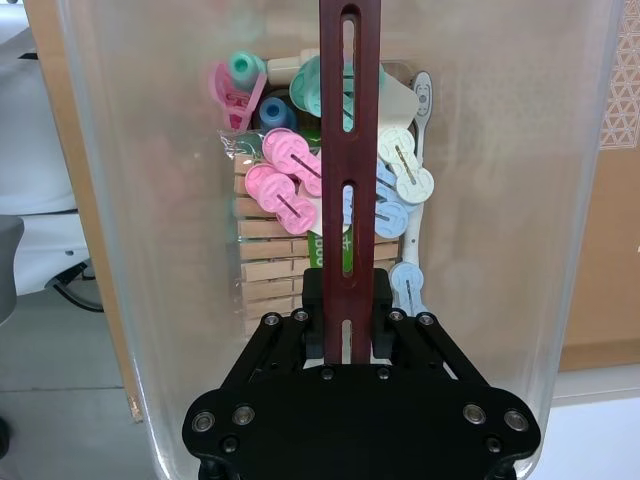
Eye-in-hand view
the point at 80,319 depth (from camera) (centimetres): 86.8
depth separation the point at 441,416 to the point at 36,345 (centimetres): 77.5
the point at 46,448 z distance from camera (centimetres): 96.5
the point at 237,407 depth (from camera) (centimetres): 11.2
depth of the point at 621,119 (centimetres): 32.1
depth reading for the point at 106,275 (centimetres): 32.7
